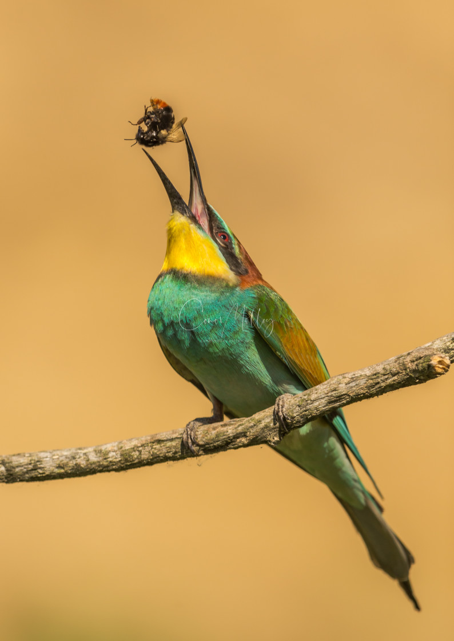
The real width of the bee-eater located at (256, 358) is roughly 0.074 m.
Along its longest axis, the bee-eater located at (256, 358) measures 0.255 m.
